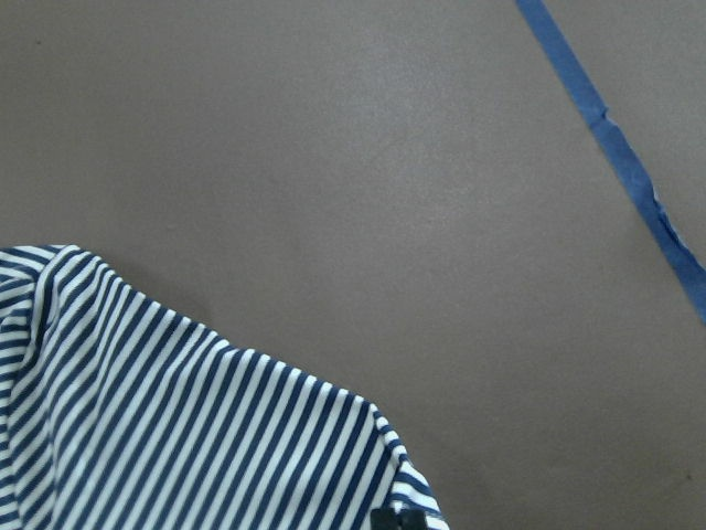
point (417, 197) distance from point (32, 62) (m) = 0.20
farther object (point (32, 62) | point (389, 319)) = point (32, 62)
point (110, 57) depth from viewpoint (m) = 0.24
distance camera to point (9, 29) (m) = 0.26
